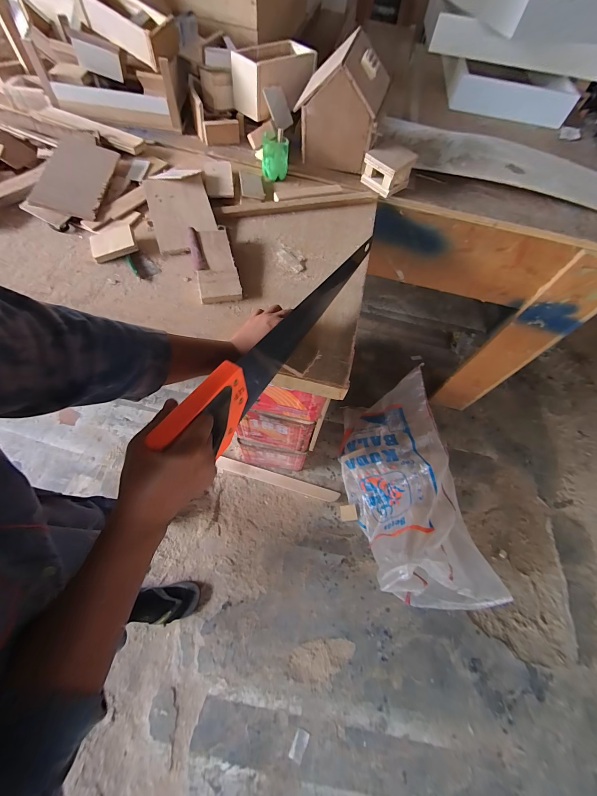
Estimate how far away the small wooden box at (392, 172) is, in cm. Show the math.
Edges: (363, 162), (415, 162)
Actual size ≈ 12.0 cm
Size in the image = 415 − 363 = 52 px
Focal length ≈ 290 px
Depth = focal length × actual size ÷ size in the image = 290 × 12.0 ÷ 52 = 66.9 cm
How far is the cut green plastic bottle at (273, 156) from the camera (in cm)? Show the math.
Edges: (275, 136), (275, 181)
Actual size ≈ 10.3 cm
Size in the image = 181 − 136 = 45 px
Depth = focal length × actual size ÷ size in the image = 290 × 10.3 ÷ 45 = 66.4 cm
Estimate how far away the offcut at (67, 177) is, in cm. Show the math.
Edges: (88, 137), (54, 216)
Actual size ≈ 17.2 cm
Size in the image = √((88 − 54)² + (216 − 137)²) = 86 px
Depth = focal length × actual size ÷ size in the image = 290 × 17.2 ÷ 86 = 58.0 cm
